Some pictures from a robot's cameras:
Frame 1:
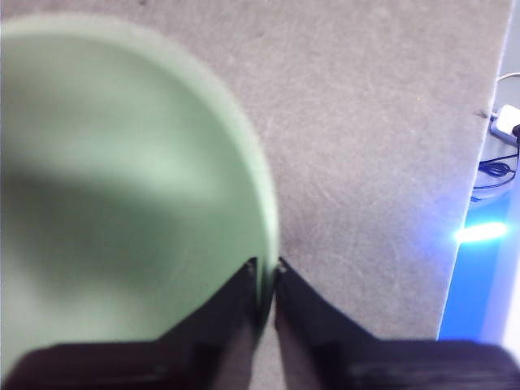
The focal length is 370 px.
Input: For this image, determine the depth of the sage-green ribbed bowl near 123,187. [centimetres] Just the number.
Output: 19.2
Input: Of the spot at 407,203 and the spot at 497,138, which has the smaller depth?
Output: spot at 407,203
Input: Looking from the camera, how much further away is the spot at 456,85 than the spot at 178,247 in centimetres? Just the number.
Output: 7.8
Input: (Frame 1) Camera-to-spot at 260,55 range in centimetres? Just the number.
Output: 26.4
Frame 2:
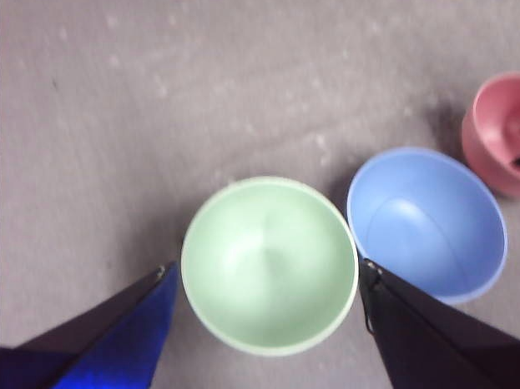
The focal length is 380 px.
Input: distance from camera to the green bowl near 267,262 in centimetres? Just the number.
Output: 39.3
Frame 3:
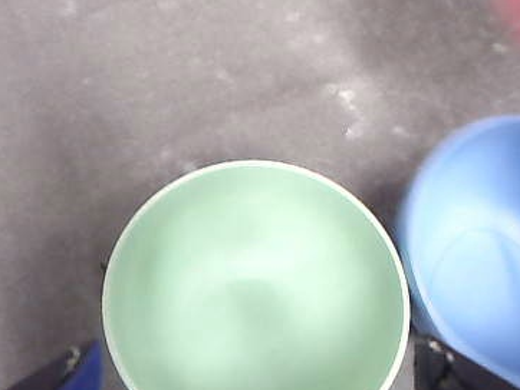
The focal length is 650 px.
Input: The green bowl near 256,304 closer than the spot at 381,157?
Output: yes
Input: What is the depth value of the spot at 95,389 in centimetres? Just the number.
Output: 10.5
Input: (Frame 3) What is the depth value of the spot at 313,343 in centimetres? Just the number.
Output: 37.2
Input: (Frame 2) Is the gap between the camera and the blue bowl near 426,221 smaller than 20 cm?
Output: no
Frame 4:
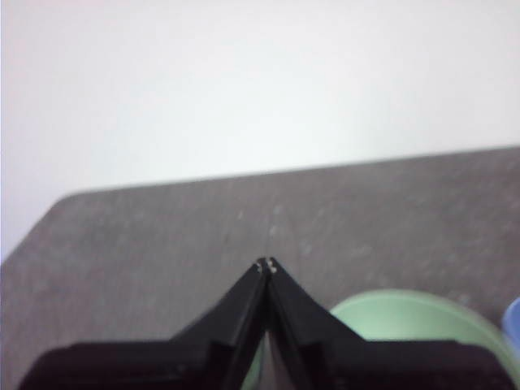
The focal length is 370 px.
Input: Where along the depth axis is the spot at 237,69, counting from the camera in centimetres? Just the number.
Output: 74.8
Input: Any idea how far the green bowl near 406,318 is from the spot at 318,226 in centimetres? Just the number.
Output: 28.7
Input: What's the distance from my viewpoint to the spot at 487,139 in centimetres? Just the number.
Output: 89.6
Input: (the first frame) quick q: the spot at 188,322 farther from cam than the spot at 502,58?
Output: no
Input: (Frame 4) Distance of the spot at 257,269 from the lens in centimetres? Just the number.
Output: 11.8
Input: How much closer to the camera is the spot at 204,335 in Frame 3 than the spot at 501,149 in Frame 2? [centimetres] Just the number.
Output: 9.6
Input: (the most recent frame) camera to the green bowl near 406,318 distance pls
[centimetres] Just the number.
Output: 34.5
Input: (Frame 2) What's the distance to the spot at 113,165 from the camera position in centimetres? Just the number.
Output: 44.5
